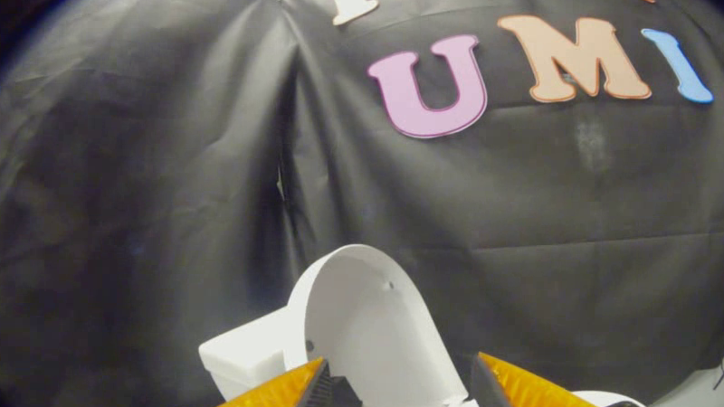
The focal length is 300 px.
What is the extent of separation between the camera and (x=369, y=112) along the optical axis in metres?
0.854

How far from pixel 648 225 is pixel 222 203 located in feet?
3.219

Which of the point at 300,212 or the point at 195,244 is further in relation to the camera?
the point at 300,212

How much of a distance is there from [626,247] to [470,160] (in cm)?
46.4

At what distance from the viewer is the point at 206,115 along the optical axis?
62.8cm

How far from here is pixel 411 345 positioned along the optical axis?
455 mm

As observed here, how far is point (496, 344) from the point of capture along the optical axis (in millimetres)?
635

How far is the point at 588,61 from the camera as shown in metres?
0.504

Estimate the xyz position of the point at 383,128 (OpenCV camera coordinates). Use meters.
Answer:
(0.056, -0.250, 0.836)

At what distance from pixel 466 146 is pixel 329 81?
507 millimetres

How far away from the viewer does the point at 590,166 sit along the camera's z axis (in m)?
0.543

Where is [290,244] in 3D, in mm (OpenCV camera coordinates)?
(-184, 114, 730)

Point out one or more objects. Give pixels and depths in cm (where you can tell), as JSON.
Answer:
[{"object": "tank", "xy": [242, 360], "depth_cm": 21.9}, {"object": "pale floor", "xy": [704, 404]}]

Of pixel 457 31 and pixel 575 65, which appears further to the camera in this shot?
pixel 457 31

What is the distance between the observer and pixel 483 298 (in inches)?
26.09

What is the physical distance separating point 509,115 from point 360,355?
68.8 cm

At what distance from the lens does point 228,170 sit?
636mm

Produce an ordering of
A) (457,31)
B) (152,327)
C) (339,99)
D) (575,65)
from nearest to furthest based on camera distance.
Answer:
(152,327), (575,65), (457,31), (339,99)
